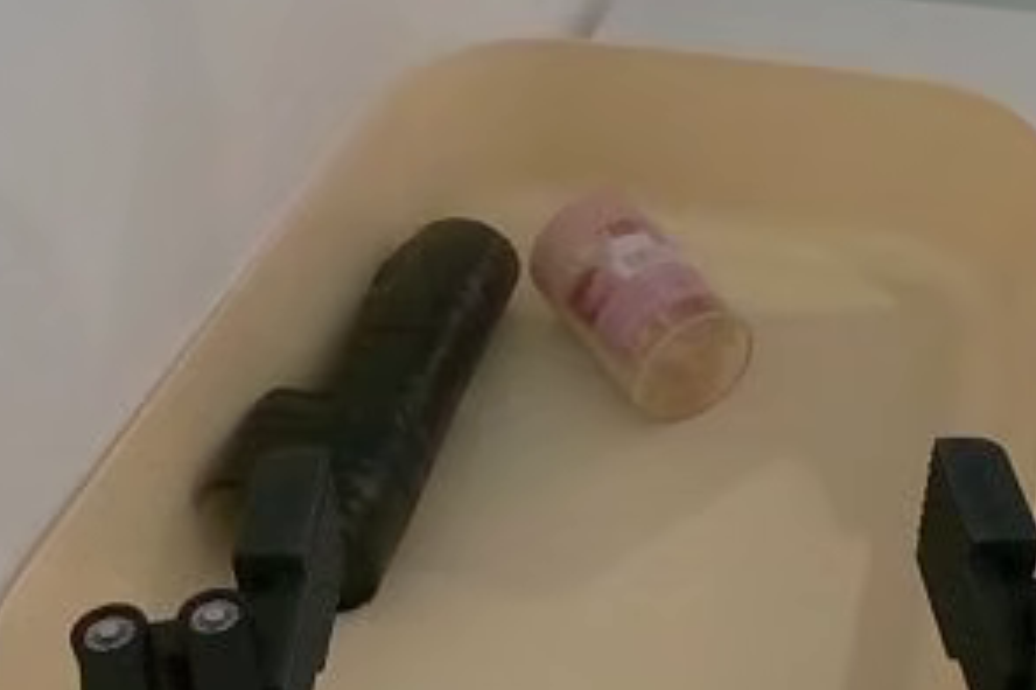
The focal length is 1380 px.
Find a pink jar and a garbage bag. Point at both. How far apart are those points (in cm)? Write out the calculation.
Pink jar: at (642, 302), depth: about 47.6 cm
Garbage bag: at (390, 383), depth: about 43.9 cm
Offset across the image: about 8.6 cm
Depth offset = 47.6 - 43.9 = 3.7 cm
Total distance = sqrt(offset across the image^2 + depth offset^2) = sqrt(8.6^2 + 3.7^2) = 9.4 cm
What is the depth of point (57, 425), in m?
0.345
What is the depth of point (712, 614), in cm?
43.6
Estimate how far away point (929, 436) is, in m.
0.478
